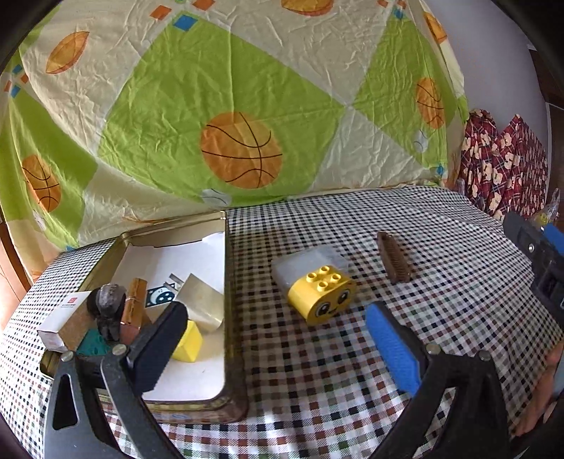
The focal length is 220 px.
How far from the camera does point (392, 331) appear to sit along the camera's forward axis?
0.257ft

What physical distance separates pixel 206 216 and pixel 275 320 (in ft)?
0.689

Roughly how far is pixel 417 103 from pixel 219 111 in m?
0.515

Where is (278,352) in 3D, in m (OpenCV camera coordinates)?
(0.003, 0.096, 0.169)

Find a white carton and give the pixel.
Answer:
(60, 317)

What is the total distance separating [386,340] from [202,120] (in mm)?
416

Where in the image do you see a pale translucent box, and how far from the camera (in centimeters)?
(310, 263), 24.3 centimeters

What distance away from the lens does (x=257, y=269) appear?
0.277m

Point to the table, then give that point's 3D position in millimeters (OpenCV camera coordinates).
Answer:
(353, 381), at (60, 109, 134)

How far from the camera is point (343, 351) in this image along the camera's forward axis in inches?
6.38

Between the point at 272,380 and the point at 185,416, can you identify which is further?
the point at 272,380

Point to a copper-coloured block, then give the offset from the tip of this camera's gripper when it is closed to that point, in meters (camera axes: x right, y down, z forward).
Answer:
(134, 310), offset (-0.131, 0.030, 0.032)

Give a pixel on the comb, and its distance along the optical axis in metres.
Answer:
(393,257), 0.245 metres

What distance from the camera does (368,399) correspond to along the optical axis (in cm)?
11.8

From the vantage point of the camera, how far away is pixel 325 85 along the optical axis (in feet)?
1.160

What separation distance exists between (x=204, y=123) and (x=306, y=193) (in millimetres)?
264

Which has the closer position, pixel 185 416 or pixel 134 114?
pixel 185 416

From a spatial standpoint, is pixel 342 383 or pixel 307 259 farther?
pixel 307 259

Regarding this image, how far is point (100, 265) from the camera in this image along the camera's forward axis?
23.3 centimetres

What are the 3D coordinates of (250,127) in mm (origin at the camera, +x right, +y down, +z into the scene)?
(-47, -215, 368)

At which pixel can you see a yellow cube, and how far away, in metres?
[189,342], 0.152 metres

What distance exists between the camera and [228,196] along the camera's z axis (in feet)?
1.435

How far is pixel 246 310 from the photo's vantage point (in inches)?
8.51
